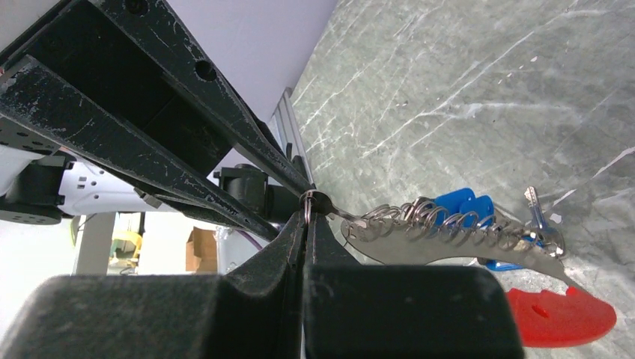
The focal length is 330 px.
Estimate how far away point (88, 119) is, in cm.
12.1
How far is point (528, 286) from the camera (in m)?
0.24
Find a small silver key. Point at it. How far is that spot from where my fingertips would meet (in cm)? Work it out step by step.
Where the fingertips would meet: at (310, 218), depth ≈ 14.9 cm
Small silver key: at (552, 238), depth ≈ 22.2 cm
Forward = object depth − fingertip depth = 22.2 − 14.9 = 7.3 cm
Right of the fingertips ≈ 16.3 cm
Down from the fingertips ≈ 2.3 cm
Straight-line distance = √(forward² + right² + down²) = √(7.3² + 16.3² + 2.3²) = 18.0 cm
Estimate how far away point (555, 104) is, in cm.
24.0
